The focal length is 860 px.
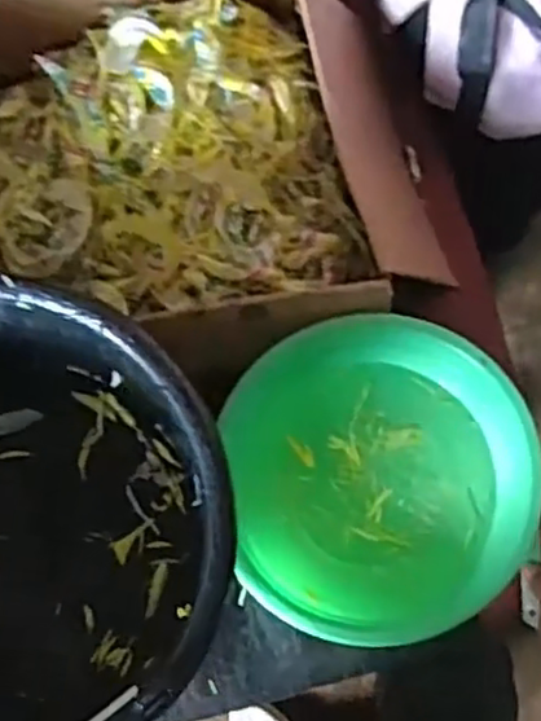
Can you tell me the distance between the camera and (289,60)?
700 millimetres

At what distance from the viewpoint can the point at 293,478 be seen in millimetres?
650

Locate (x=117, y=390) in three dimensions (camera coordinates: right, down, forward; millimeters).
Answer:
(-100, 22, 563)

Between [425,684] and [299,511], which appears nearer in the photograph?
[299,511]

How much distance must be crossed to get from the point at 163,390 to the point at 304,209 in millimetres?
249

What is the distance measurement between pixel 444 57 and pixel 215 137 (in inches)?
7.56

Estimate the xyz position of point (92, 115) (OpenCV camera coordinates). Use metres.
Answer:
(-0.126, -0.167, 0.650)

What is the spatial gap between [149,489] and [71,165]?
0.804 ft

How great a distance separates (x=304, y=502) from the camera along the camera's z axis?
651mm

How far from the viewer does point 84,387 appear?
580mm

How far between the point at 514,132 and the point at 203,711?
51.3 centimetres

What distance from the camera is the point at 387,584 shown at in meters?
0.626

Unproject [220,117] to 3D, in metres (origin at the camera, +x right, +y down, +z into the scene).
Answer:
(-0.036, -0.169, 0.661)

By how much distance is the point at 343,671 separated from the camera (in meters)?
0.644

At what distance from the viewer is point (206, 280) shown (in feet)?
2.087

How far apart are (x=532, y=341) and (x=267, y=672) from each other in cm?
90.2

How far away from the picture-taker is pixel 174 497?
1.812 feet

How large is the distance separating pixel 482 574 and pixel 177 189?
0.354m

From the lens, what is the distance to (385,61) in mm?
753
